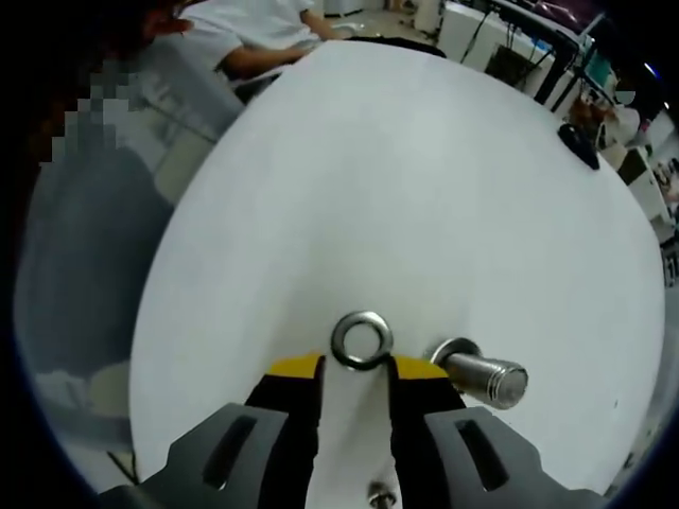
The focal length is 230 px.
the small washer seen at (371,318) width estimate (m) ... 0.035
